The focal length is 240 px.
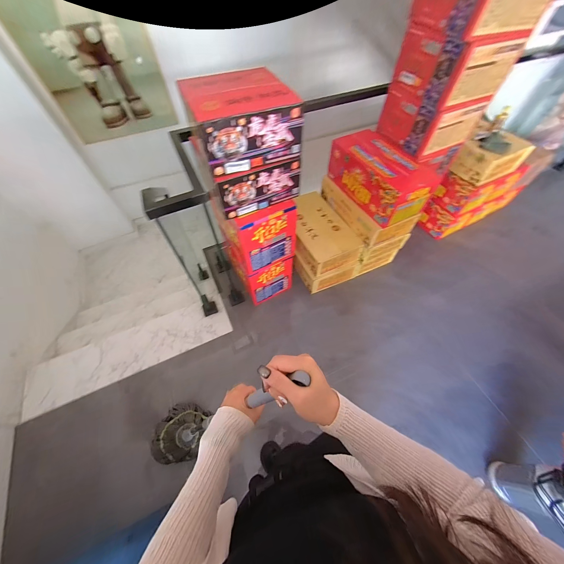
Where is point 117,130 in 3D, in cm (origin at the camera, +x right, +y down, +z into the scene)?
(-144.2, -132.4, 207.6)

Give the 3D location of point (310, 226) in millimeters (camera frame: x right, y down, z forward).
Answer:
(192, -367, 1575)

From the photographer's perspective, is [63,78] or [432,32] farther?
[63,78]

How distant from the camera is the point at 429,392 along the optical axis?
1345 millimetres

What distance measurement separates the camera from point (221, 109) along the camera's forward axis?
79.8cm

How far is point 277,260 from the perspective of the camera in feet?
4.547

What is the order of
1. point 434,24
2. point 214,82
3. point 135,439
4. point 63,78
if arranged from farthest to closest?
point 63,78
point 135,439
point 434,24
point 214,82

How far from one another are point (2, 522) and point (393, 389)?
203.3cm

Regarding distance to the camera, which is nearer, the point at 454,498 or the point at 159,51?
the point at 454,498

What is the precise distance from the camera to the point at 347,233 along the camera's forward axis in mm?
1569

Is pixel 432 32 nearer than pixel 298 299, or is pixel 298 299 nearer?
pixel 432 32

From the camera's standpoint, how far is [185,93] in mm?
868

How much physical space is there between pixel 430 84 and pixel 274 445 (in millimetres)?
1886

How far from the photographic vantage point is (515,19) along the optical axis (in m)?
0.884

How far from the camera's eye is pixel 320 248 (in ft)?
4.970

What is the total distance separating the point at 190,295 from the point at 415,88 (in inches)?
74.51

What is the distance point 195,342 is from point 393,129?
1743 mm

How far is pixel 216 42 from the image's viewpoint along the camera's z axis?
1.974 meters

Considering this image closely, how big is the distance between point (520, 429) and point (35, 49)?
364.2 cm

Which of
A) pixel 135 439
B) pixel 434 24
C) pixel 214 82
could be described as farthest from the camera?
pixel 135 439

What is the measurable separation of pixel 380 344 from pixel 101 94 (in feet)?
9.121

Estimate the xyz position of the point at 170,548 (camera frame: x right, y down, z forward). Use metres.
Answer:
(-0.137, 0.329, 0.293)

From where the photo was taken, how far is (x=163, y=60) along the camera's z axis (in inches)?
73.07
